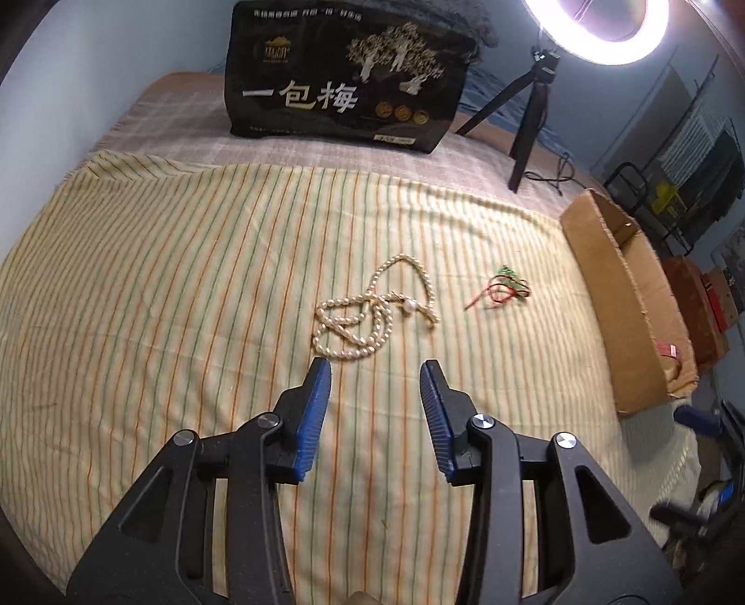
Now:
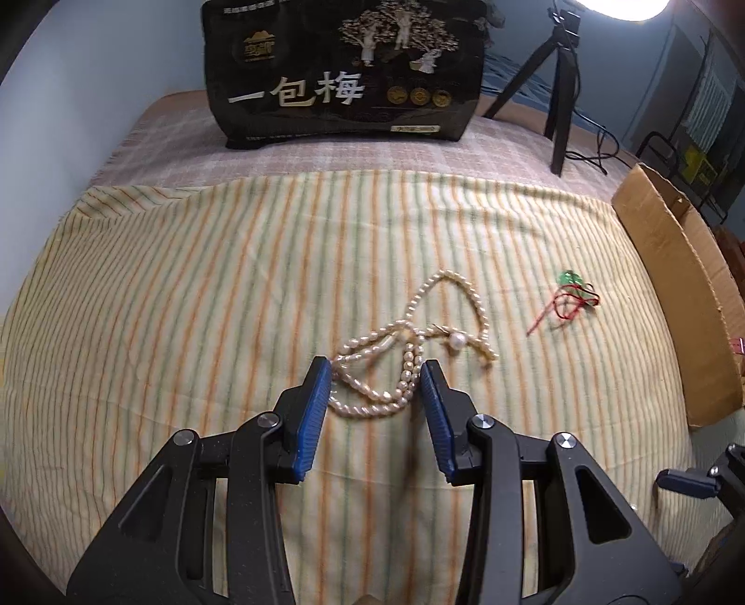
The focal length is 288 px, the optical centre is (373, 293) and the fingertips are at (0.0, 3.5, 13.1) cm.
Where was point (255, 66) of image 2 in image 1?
[270, 67]
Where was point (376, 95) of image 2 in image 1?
[366, 107]
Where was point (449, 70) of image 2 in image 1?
[431, 94]
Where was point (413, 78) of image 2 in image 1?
[400, 97]
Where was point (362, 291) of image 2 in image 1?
[340, 261]
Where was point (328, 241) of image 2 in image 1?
[316, 222]
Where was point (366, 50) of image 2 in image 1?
[365, 69]
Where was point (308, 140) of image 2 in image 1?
[302, 137]
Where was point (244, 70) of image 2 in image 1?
[260, 69]
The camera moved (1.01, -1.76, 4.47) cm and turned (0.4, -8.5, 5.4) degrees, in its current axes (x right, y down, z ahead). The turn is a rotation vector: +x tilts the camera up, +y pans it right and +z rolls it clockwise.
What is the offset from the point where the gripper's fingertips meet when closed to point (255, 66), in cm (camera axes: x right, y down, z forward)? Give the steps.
In image 1: (270, 67)
Lens distortion: significant, but it mostly cancels in the depth
Without the rotation = (270, 67) rotated by (-0.4, 8.5, -5.4) degrees = (297, 88)
Parallax in x = 297 - 255 = 42 px
Pixels from centre = 297 - 373 = -76 px
Depth = (focal length * move right - pixels from centre * move ahead) / parallax = (288 * 1.01 - (-76) * 4.47) / 42 = (290.88 - (-339.72)) / 42 = 630.6 / 42 = 15.0 cm
Right of the camera: about -8.8 cm
Down from the camera: about -16.9 cm
Offset = (right, down, depth) - fingertips = (-8.8, -16.9, 15.0) - (0.0, 3.5, 13.1) = (-8.8, -20.4, 1.9) cm
Between the fingers? no
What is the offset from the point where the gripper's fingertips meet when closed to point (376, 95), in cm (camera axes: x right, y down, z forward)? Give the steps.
In image 1: (366, 107)
Lens distortion: too large to triangulate
Depth: about 19.9 cm
Right of the camera: about 0.3 cm
Down from the camera: about -16.6 cm
Offset = (right, down, depth) - fingertips = (0.3, -16.6, 19.9) - (0.0, 3.5, 13.1) = (0.3, -20.1, 6.8) cm
Between the fingers? no
